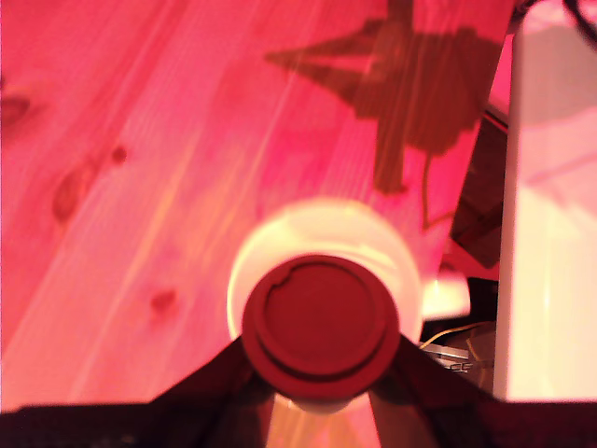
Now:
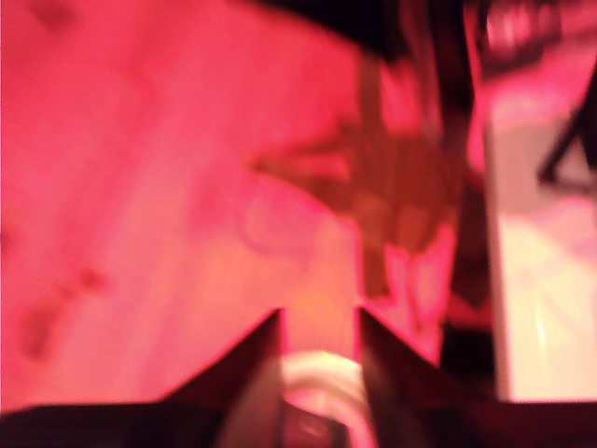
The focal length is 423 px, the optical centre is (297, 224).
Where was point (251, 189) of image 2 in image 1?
[275, 84]
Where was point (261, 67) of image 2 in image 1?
out of view
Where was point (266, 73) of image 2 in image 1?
out of view
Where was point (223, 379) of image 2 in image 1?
on the gripper
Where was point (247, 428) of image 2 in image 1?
on the gripper
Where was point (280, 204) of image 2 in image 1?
[303, 101]
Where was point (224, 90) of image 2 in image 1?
out of view
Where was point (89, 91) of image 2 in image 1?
out of view
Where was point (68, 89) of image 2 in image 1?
out of view
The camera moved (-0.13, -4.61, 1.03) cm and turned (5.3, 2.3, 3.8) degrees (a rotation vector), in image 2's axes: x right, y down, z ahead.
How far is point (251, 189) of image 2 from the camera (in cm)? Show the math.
Match in image 1: (275, 84)
Lens distortion: small
With the camera's turn undone = (275, 84) rotated by (-5.3, -2.3, -3.8) degrees = (251, 128)
Shift in y = 128 - 189 = -61 px
Pixels from centre = 128 - 224 = -96 px
Depth = (focal length * move down - pixels from centre * move ahead) / shift = (423 * (-4.61) - (-96) * 1.03) / (-61) = (-1950.03 - (-98.88)) / (-61) = -1851.15 / (-61) = 30.3 cm
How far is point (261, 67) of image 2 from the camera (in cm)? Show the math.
Match in image 1: out of view, so can't triangulate
Depth ~ 34.8 cm
